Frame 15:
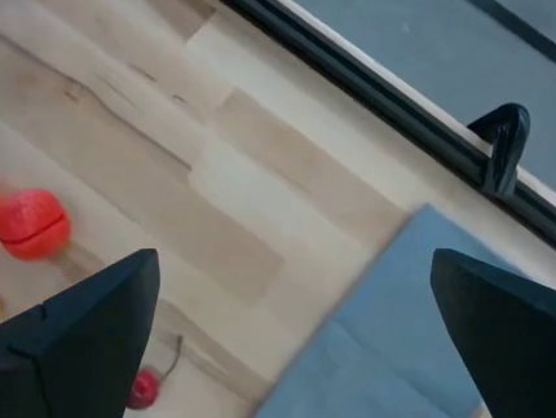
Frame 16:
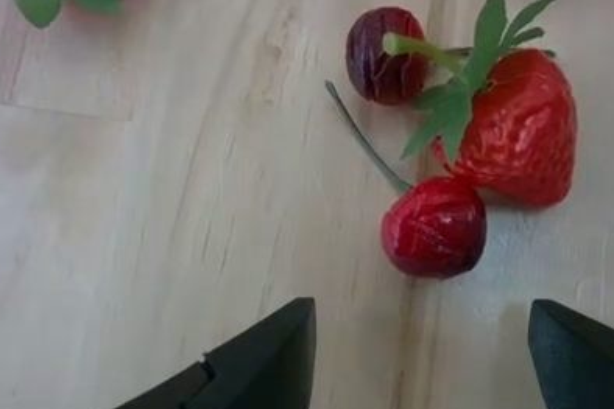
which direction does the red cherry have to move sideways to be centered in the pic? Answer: Left.
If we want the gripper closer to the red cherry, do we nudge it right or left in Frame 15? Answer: Left.
